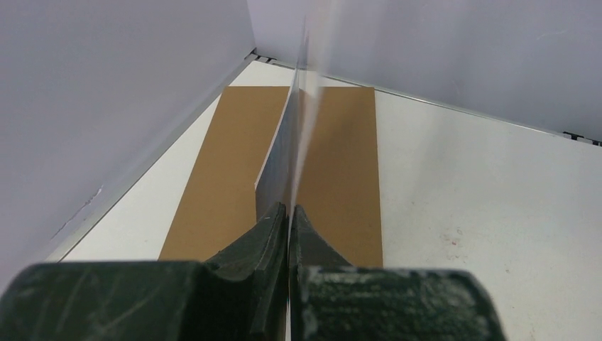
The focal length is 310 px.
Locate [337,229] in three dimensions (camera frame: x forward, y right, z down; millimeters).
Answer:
(430, 53, 76)

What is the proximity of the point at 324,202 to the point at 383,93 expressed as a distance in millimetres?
269

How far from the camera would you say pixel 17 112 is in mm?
362

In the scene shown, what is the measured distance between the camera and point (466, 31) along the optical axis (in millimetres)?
499

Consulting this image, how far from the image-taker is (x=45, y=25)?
14.12 inches

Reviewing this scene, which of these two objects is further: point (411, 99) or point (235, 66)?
point (235, 66)

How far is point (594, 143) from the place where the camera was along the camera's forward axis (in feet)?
1.658

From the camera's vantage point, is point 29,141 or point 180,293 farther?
point 29,141

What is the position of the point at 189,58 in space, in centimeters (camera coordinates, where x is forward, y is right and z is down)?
(57.0, -20.6, -21.6)

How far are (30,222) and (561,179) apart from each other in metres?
0.762

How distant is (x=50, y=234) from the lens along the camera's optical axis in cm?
44.8

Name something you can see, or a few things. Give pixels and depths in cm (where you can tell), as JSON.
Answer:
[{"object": "sheet", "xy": [290, 156]}, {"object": "brown board", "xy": [213, 177], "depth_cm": 49.8}]

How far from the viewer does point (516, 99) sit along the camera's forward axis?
53.8 cm

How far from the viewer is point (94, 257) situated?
0.433 meters

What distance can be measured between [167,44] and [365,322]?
1.932 feet

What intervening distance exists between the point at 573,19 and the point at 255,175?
50.9 centimetres

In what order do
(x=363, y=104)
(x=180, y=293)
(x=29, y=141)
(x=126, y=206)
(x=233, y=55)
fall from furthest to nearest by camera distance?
(x=233, y=55) > (x=363, y=104) > (x=126, y=206) > (x=29, y=141) > (x=180, y=293)

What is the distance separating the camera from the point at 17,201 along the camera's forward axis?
39.4 cm
